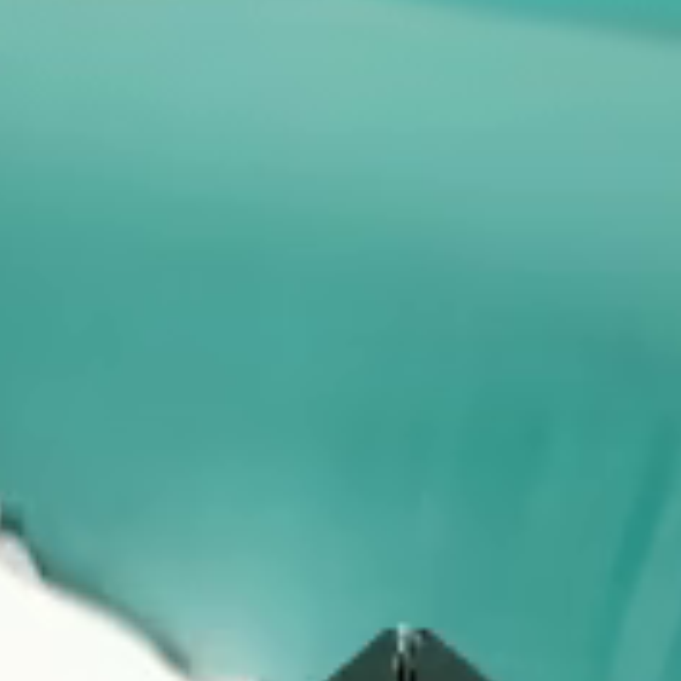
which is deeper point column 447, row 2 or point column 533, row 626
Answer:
point column 447, row 2
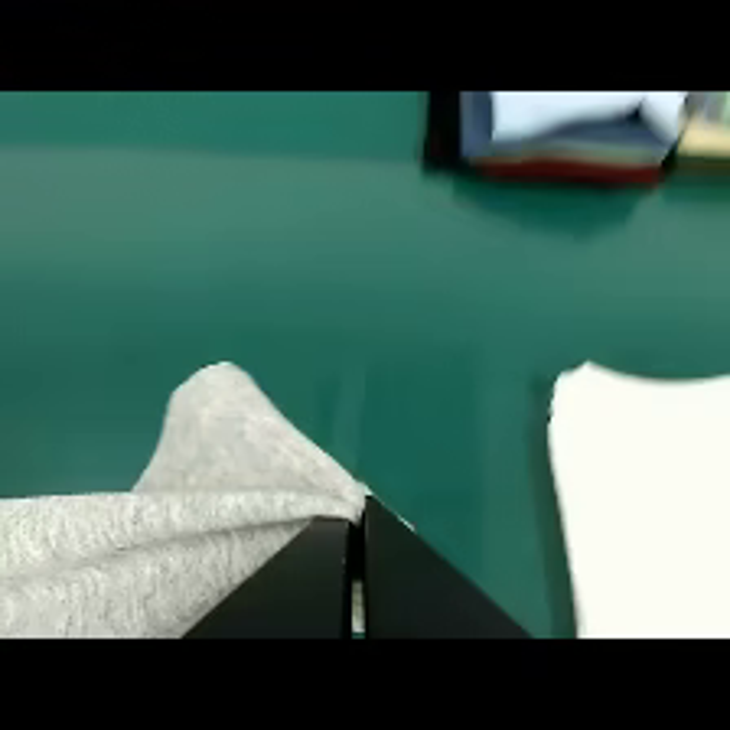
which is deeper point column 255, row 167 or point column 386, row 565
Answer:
point column 255, row 167
